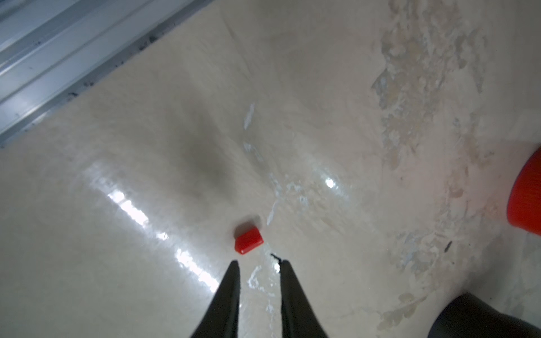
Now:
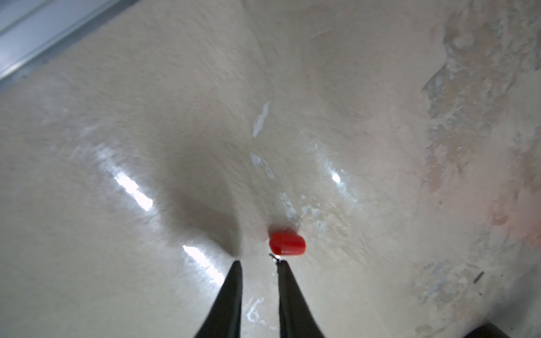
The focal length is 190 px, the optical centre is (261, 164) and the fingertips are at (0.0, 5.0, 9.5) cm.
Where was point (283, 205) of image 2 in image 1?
[271, 183]
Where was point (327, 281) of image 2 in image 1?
[314, 250]
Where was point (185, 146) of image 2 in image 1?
[193, 137]
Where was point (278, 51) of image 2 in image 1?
[258, 65]
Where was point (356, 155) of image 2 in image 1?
[325, 140]
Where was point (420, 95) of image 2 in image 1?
[370, 92]
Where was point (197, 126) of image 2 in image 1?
[202, 122]
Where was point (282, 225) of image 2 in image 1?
[271, 200]
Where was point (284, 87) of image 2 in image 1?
[265, 91]
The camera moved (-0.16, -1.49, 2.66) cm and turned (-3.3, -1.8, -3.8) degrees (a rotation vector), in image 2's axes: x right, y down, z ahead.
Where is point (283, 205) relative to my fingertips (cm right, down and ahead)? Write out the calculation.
Match in image 1: (271, 183)
Lens distortion: small
Corrected for the turn = (271, 183) rotated by (3.3, 1.8, 3.8) degrees = (276, 173)
Shift in y = 173 - 205 = -32 px
Pixels from centre = 173 - 164 = 9 px
Depth = (focal length · move down - pixels from centre · move ahead) / shift = (190 · (-1.49) - 9 · 2.66) / (-32) = (-283.1 - 23.94) / (-32) = -307.04 / (-32) = 9.6 cm
Right of the camera = (x - centre x) · depth / focal length = (283 - 261) · 9.6 / 190 = 1.1 cm
Down from the camera = (y - centre y) · depth / focal length = (205 - 164) · 9.6 / 190 = 2.1 cm
From the fingertips = (right, down, depth) - fingertips = (1.1, 2.1, 9.6) - (0.0, 5.0, 9.5) = (1.1, -2.9, 0.1) cm
Between the fingers? no
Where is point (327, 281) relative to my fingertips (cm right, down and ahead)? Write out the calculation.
Match in image 1: (314, 250)
Lens distortion: small
Corrected for the turn = (314, 250) rotated by (3.3, 1.8, 3.8) degrees = (314, 241)
Shift in y = 241 - 281 = -40 px
Pixels from centre = 241 - 164 = 77 px
Depth = (focal length · move down - pixels from centre · move ahead) / shift = (190 · (-1.49) - 77 · 2.66) / (-40) = (-283.1 - 204.82) / (-40) = -487.92 / (-40) = 12.2 cm
Right of the camera ≈ 4.2 cm
Down from the camera ≈ 7.1 cm
From the fingertips = (right, down, depth) - fingertips = (4.2, 7.1, 12.2) - (0.0, 5.0, 9.5) = (4.2, 2.1, 2.7) cm
Between the fingers? no
